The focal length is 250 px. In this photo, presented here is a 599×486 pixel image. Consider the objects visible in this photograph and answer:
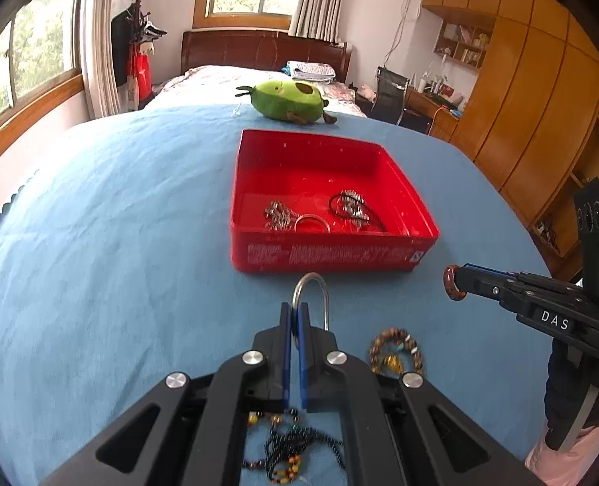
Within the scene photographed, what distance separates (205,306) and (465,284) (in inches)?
9.41

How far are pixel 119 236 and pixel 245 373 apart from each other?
30.0cm

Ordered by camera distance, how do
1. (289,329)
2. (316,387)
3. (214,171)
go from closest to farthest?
(316,387), (289,329), (214,171)

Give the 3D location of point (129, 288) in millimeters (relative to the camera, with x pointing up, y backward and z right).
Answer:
(-49, -223, -190)

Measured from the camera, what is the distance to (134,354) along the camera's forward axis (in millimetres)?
180

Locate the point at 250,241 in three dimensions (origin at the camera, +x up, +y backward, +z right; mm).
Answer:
(1, -230, -46)

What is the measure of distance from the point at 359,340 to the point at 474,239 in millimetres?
344

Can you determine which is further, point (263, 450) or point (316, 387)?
point (263, 450)

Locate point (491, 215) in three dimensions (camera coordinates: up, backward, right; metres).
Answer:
(0.076, -0.486, 0.496)

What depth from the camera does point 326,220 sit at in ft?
1.133

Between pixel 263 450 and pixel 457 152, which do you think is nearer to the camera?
pixel 263 450

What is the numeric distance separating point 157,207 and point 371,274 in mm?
306

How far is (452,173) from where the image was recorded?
578 mm

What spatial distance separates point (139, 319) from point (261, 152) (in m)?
0.314

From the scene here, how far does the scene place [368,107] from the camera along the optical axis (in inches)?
87.33

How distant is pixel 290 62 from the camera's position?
1908mm

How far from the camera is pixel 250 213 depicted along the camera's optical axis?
328mm

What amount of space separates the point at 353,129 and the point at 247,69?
1.992 meters

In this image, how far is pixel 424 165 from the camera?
55.5 cm

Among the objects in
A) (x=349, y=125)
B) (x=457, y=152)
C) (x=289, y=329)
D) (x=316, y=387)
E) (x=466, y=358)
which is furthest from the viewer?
(x=457, y=152)

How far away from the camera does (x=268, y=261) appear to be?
0.255 meters

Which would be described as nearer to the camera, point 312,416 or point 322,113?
point 312,416

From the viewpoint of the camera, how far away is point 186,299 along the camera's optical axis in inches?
9.12
